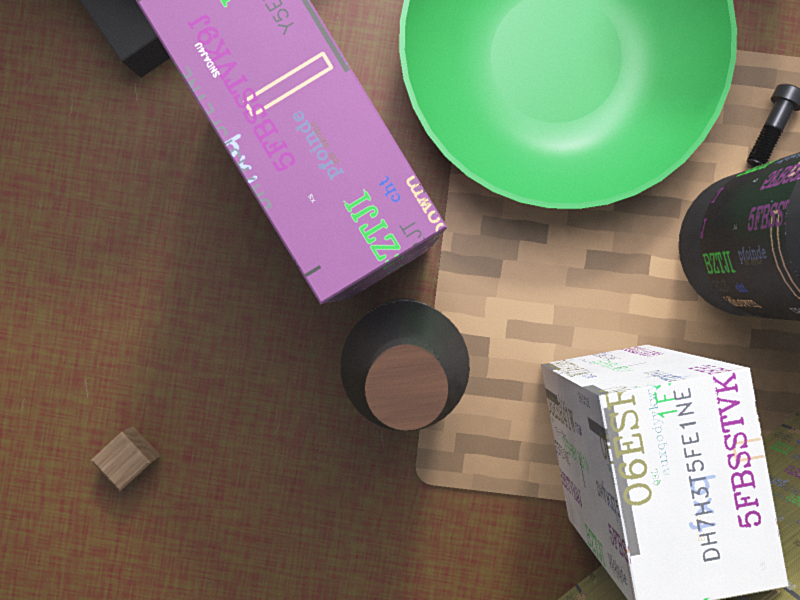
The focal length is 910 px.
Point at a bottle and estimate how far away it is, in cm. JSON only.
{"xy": [404, 370], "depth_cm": 33.0}
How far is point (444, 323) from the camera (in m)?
0.41
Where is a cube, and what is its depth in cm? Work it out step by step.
Location: (125, 458)
Edges: (106, 475), (145, 439)
Apparent size = sqrt((145 - 106)^2 + (475 - 439)^2) = 53 px
Real size ≈ 3.0 cm
Distance = focal length * real size / apparent size = 910 * 3.0 / 53 = 51.5 cm
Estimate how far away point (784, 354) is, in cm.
56.1
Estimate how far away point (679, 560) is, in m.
0.40
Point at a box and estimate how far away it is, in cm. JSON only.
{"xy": [666, 472], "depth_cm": 39.7}
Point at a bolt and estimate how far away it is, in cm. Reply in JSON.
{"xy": [775, 123], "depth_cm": 54.4}
